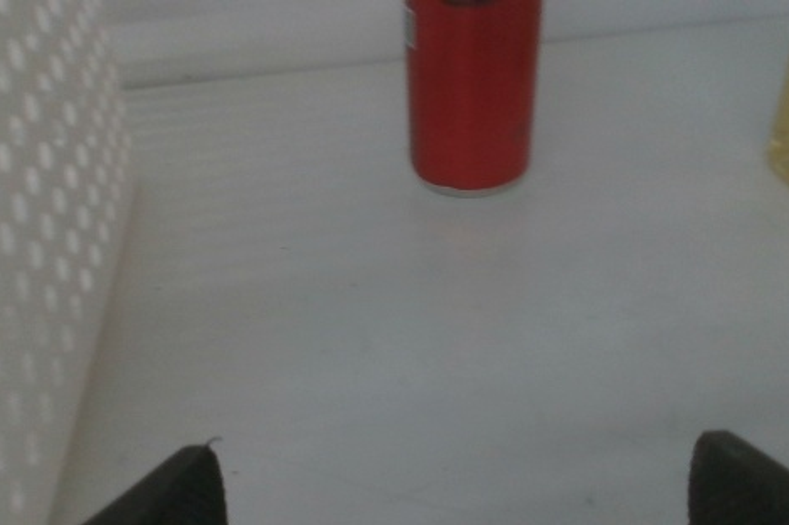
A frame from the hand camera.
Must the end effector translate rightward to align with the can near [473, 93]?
yes
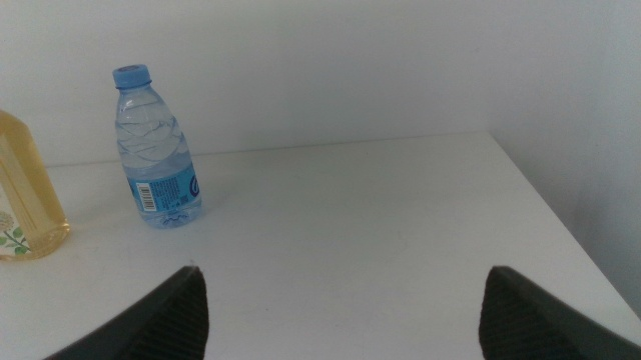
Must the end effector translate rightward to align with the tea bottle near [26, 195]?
no
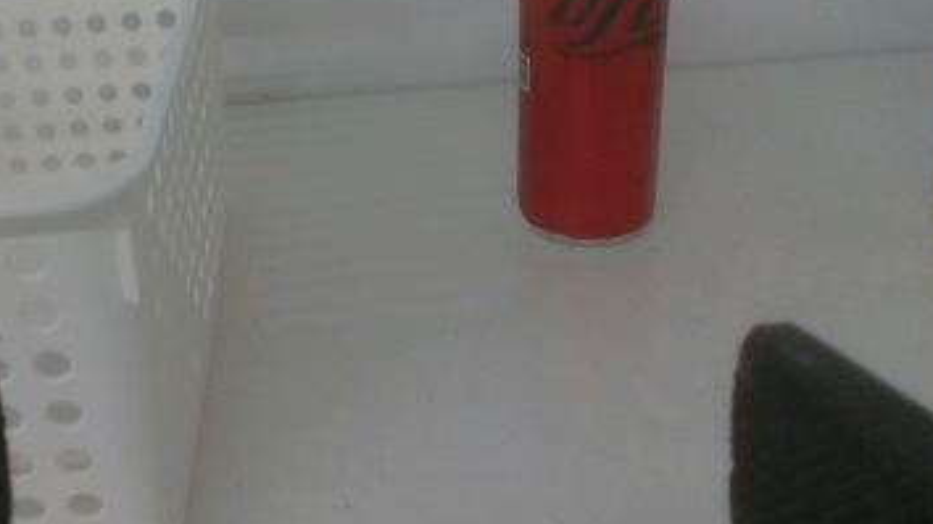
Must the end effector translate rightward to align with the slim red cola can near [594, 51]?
yes
